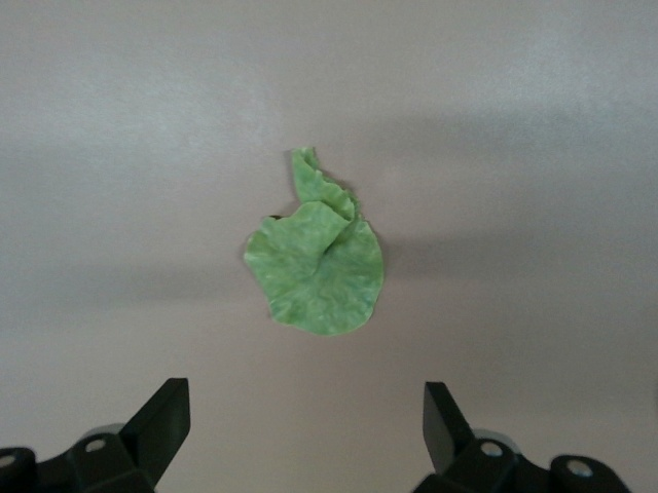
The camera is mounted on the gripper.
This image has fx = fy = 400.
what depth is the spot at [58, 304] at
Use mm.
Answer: I'd say 330 millimetres.
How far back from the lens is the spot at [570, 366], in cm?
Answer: The camera is 35.7 centimetres from the spot at [570, 366].
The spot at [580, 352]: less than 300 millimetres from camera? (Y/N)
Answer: N
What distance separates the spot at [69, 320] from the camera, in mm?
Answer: Roughly 335 millimetres from the viewpoint.
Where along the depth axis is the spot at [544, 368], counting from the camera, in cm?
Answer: 35.8 centimetres from the camera.
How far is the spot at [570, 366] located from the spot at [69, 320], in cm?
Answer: About 44.1 centimetres apart.
